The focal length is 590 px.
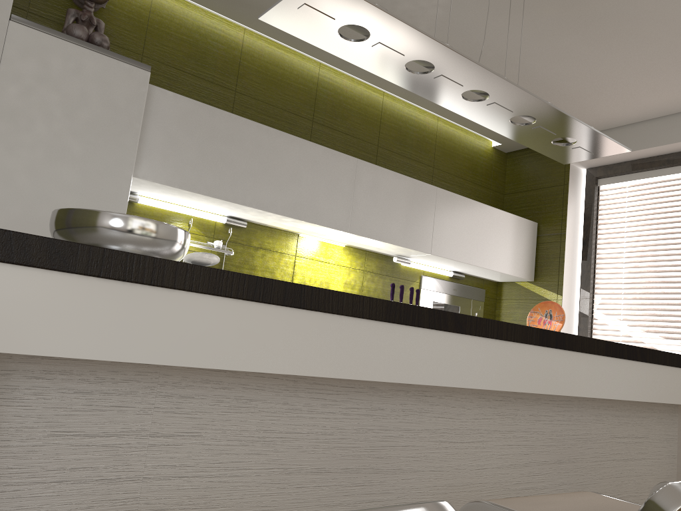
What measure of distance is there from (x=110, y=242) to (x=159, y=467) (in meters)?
0.50

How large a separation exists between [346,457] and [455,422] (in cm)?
43

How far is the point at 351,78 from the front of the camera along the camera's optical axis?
12.3 feet

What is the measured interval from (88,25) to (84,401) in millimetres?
2056

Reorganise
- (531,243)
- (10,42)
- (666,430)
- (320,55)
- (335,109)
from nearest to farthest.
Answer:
1. (10,42)
2. (666,430)
3. (320,55)
4. (335,109)
5. (531,243)

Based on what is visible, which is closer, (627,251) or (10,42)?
(10,42)

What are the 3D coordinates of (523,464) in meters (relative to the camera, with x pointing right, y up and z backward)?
(0.64, -0.72, -2.04)

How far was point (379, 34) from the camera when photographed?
6.07ft

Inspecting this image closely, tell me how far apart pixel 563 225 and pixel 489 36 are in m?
1.66

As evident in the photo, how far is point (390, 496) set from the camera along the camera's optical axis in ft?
5.50

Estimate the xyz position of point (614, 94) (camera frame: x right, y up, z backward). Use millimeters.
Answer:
(1625, 957, -3501)

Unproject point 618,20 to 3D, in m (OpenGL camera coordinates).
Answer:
(1.31, 1.11, -2.78)

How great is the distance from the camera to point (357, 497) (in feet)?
5.27

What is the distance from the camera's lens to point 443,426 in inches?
71.5

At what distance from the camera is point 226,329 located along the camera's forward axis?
3.86ft

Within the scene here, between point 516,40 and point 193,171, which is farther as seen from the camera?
point 516,40

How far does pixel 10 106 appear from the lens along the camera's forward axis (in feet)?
7.13

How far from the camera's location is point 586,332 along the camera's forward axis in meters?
4.05

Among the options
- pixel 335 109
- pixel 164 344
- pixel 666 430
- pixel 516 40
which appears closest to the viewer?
pixel 164 344

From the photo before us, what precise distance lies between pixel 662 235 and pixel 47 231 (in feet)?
42.0

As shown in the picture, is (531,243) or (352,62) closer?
(352,62)

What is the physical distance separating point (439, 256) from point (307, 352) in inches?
98.2

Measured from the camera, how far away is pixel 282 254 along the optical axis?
3382 mm
